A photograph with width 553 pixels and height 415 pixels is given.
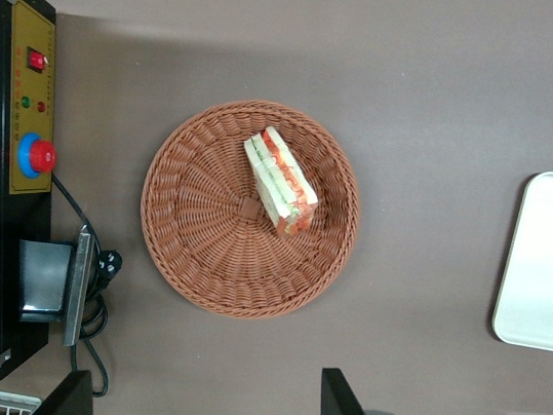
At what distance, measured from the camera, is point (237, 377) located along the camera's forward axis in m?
0.60

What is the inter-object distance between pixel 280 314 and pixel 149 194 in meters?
0.26

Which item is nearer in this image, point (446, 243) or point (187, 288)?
point (187, 288)

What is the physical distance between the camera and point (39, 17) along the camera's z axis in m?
0.50

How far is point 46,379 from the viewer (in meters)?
0.58

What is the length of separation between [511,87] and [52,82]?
65.7 centimetres

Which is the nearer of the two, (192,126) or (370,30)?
(192,126)

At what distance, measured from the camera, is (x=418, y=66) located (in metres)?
0.59

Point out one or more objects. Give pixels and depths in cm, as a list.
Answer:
- sandwich (280,180): 49.2 cm
- red button (35,155): 47.9 cm
- cream tray (551,273): 61.3 cm
- round reddish-brown wicker basket (197,232): 56.4 cm

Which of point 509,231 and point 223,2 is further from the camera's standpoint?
point 509,231

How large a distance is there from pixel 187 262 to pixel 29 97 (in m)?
0.29

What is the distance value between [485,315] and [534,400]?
0.15 metres

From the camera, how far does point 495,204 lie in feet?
1.98

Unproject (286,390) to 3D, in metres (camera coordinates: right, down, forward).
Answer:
(0.015, 0.280, 0.600)

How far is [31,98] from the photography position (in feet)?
1.60

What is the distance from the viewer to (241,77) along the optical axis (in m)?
0.57

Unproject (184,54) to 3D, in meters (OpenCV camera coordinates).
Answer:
(-0.133, -0.218, 0.569)

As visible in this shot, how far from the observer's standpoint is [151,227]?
1.729 feet
